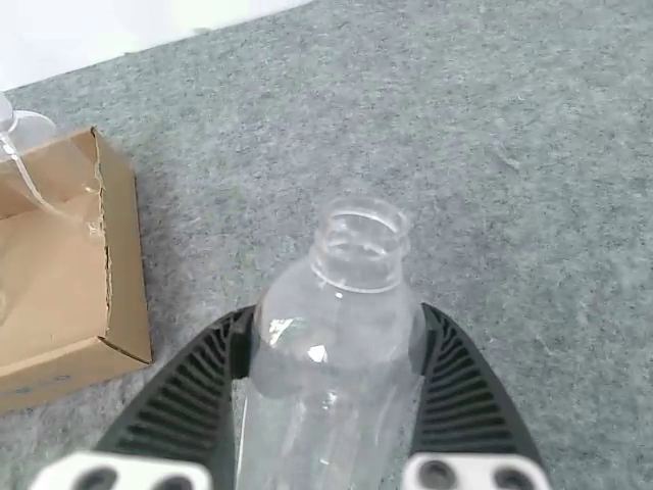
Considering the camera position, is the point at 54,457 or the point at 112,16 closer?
the point at 54,457

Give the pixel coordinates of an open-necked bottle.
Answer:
(347, 290)

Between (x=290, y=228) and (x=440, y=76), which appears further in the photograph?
(x=440, y=76)

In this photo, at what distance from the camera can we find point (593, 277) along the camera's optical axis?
0.27 meters

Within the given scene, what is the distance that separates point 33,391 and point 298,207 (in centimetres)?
19.4

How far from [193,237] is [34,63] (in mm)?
234

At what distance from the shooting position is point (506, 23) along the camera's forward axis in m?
0.40

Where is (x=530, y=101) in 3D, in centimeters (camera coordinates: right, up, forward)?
(14.6, 10.9, 34.8)

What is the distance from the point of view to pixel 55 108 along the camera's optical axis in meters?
0.43

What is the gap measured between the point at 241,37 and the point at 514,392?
387 mm

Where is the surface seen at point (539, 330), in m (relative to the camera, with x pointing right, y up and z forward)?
(0.114, -0.047, 0.259)

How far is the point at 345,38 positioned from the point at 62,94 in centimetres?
27.1

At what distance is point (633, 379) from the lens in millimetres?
239

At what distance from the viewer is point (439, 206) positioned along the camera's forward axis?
1.021 feet

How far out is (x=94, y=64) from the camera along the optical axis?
17.37 inches

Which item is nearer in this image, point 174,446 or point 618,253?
point 174,446

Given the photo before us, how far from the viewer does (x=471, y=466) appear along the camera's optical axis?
0.08 metres

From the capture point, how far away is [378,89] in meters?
0.38
